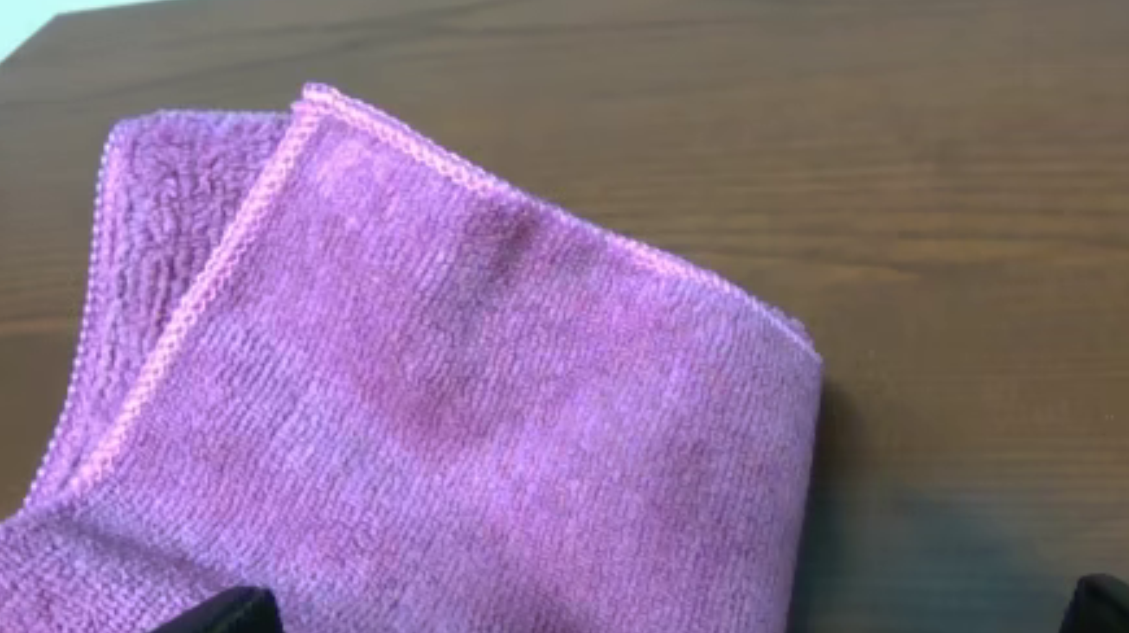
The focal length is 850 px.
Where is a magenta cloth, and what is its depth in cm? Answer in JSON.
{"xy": [437, 416], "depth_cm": 17.3}
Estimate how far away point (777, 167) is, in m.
0.37
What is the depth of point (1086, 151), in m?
0.34
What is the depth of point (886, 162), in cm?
35.7
